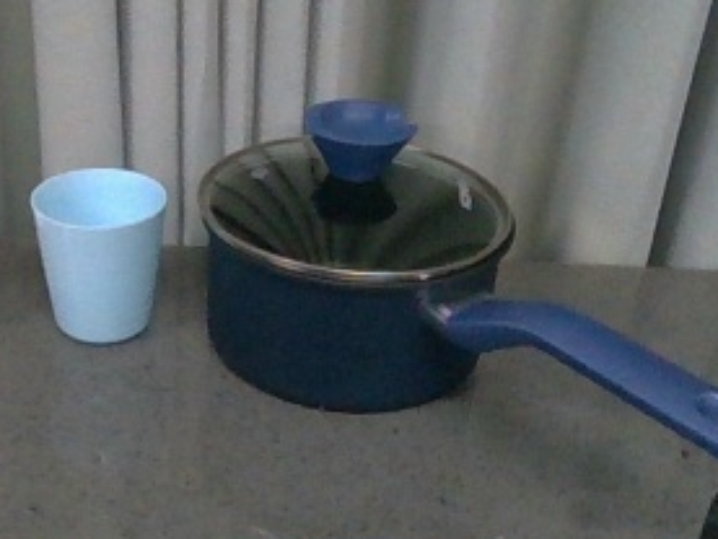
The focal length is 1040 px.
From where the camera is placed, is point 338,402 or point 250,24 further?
point 250,24

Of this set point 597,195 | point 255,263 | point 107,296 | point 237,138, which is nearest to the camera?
point 255,263

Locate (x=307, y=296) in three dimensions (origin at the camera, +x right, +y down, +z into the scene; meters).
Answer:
(-0.027, 0.014, 0.531)

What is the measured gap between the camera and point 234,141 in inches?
27.19

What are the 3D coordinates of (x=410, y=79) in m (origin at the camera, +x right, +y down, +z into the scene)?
(0.033, -0.128, 0.713)

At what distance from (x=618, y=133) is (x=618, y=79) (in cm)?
3.7

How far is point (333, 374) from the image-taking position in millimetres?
554

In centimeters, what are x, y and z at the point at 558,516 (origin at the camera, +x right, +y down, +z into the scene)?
(9.2, 11.7, 50.7)

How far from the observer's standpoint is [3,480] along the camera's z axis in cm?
48.4

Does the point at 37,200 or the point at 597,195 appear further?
the point at 597,195

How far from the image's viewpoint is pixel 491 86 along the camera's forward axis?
0.69 meters

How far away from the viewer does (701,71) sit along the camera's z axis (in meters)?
0.71

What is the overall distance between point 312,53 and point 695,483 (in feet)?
1.11

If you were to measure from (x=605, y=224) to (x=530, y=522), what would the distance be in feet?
1.00

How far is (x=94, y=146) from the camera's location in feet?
2.17

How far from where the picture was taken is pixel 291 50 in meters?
0.66

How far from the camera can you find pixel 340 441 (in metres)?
0.54

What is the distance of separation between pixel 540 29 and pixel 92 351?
0.35 metres

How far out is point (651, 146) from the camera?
71.4 cm

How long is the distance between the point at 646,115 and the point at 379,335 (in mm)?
269

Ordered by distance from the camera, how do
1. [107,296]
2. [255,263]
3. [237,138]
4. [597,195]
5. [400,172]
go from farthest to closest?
[597,195] → [237,138] → [400,172] → [107,296] → [255,263]

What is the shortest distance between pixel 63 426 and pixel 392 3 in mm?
347
